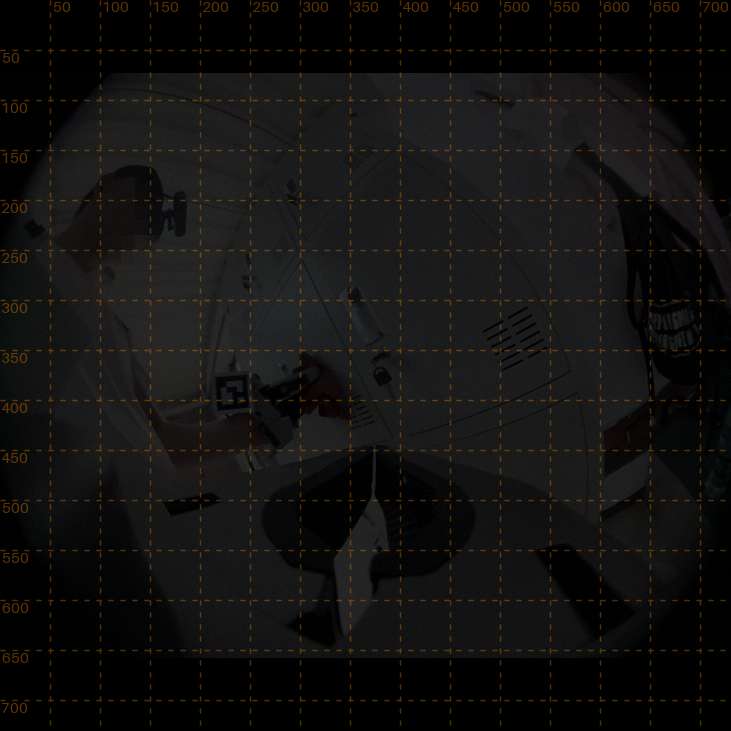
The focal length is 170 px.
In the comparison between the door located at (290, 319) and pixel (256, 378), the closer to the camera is pixel (256, 378).
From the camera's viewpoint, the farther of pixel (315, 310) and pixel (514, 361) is pixel (315, 310).
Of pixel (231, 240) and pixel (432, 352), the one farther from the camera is pixel (231, 240).
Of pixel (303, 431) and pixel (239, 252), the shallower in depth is pixel (303, 431).
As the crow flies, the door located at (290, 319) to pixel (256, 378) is 19 cm.
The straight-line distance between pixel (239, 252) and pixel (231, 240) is 142 cm.
